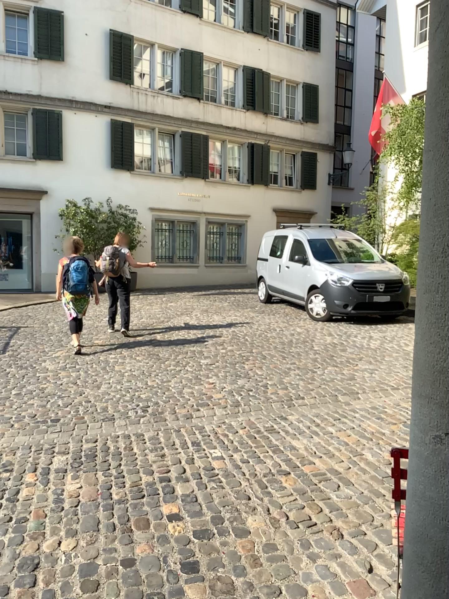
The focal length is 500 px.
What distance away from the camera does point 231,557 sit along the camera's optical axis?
7.68 feet

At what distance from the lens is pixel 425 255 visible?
1127 millimetres

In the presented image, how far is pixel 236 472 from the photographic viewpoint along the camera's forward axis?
3227 mm

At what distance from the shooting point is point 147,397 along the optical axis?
4.74 meters

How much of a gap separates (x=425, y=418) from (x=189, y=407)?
3532mm

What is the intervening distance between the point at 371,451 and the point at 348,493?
0.68m

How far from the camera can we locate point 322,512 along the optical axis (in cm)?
270

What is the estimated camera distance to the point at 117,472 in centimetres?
324

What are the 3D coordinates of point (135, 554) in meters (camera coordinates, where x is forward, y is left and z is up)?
(2.37, 0.42, -1.21)

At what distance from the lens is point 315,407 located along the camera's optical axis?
446 centimetres

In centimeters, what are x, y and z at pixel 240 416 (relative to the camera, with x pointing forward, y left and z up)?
(427, -13, -101)

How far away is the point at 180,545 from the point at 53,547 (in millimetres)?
614

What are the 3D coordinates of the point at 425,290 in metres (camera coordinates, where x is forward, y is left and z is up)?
(1.13, -0.45, 0.02)

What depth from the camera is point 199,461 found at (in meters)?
3.42

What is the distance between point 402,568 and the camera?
1220 millimetres

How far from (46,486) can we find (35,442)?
73 centimetres
